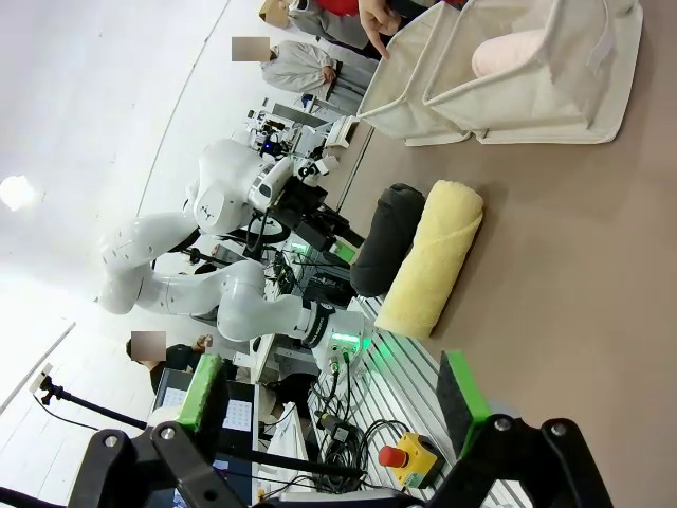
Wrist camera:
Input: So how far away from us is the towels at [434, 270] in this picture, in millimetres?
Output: The distance from the camera to the towels at [434, 270] is 485 mm.
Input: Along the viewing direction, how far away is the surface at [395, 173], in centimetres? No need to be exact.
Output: From the viewpoint of this photo, the surface at [395, 173] is 87 cm away.
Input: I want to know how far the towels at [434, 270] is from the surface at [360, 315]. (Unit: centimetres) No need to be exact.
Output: The distance separating the towels at [434, 270] and the surface at [360, 315] is roughly 61 cm.
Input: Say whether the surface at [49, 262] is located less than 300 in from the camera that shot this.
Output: yes
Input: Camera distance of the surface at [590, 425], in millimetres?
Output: The camera sees the surface at [590, 425] at a depth of 253 mm.
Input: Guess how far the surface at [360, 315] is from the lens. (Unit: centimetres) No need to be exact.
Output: Measured from the camera, the surface at [360, 315] is 107 cm away.
